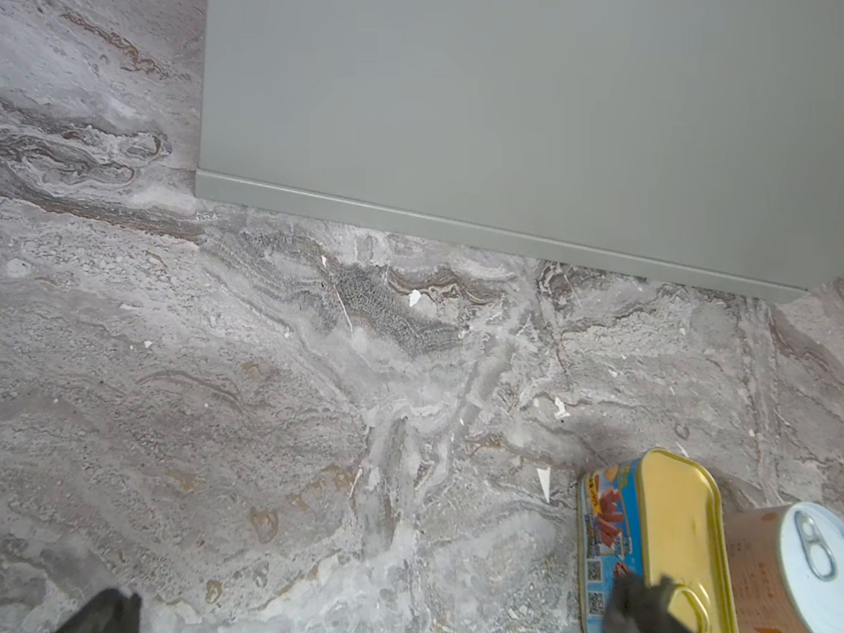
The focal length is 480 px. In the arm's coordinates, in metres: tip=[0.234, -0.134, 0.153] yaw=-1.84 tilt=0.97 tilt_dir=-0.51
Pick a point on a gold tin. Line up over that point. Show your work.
Gold tin: pixel (678, 531)
Where the gripper would land: (256, 603)
Offset right in the picture ≈ 0.207 m
Offset up in the picture ≈ 0.028 m
Picture right, in the arm's axes = (cos(yaw), sin(yaw)) = (cos(-1.84), sin(-1.84)) = (-0.266, -0.964)
Picture up, in the arm's axes = (-sin(yaw), cos(yaw)) = (0.964, -0.266)
Move = offset right × picture right + offset up × picture up = 0.207 × (-0.266, -0.964) + 0.028 × (0.964, -0.266) = (-0.028, -0.207) m
Goal = tip + move = (0.234, -0.134) + (-0.028, -0.207) = (0.206, -0.341) m
Distance to move = √((-0.028)² + (-0.207)²) = 0.209 m
Lined up already (within 0.02 m)? 0.209 ≥ 0.02, so no
